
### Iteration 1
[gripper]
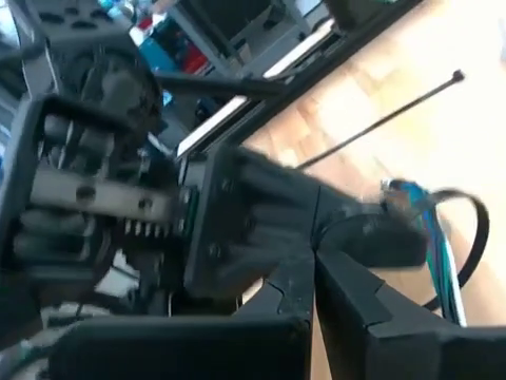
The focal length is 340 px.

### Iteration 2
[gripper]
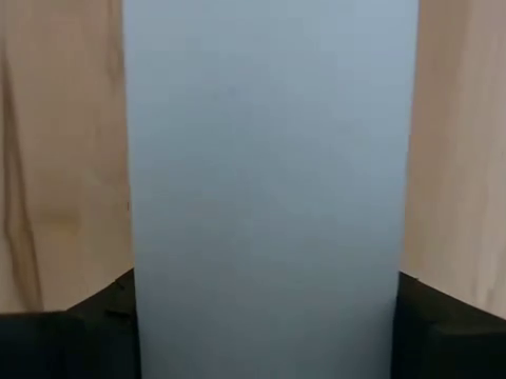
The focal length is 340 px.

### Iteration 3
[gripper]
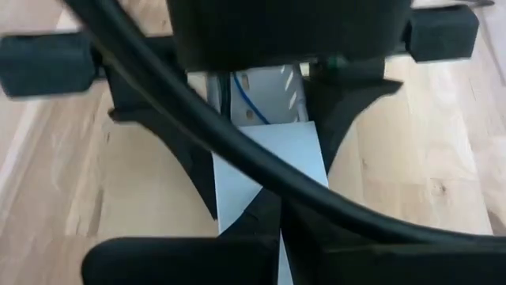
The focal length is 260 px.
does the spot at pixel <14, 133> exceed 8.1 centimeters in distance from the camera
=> Yes.
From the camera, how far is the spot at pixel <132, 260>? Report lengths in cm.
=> 3.6 centimeters.
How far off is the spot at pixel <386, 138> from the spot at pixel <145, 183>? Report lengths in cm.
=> 17.1 centimeters.
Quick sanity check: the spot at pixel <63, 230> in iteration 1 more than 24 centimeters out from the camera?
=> No.
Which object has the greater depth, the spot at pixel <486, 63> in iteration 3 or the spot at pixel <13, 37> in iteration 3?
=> The spot at pixel <486, 63> in iteration 3.
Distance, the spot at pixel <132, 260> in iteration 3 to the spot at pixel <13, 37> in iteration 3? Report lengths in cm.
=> 10.8 centimeters.
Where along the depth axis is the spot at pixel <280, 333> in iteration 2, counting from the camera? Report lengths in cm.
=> 6.5 centimeters.
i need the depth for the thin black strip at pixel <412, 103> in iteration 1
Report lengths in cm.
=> 28.1 centimeters.
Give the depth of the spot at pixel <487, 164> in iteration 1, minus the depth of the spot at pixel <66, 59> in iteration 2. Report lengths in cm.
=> 9.2 centimeters.
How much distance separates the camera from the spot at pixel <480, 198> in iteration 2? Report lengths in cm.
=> 15.1 centimeters.
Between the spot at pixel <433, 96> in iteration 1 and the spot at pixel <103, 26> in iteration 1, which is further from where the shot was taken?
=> The spot at pixel <433, 96> in iteration 1.
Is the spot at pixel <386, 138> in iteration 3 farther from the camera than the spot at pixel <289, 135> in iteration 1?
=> No.
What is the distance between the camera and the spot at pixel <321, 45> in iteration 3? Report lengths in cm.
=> 5.7 centimeters.
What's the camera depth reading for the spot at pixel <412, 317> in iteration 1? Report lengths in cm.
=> 5.8 centimeters.
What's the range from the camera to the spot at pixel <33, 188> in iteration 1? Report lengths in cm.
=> 10.3 centimeters.
